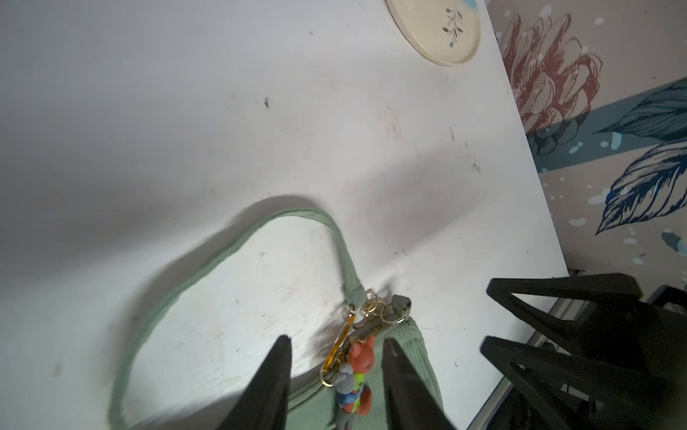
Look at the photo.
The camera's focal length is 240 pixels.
Query: Operator question: is the strap at (x=354, y=291) on the right of the gripper? Return a boolean.
Result: True
Query: Along the gripper's forward direction, how far do the fingertips have left to the strap at (x=354, y=291) (millimeters)? Use a full sentence.
Result: Counting only the direction the gripper points, the strap at (x=354, y=291) is ahead of the jaw tips by 118 millimetres.
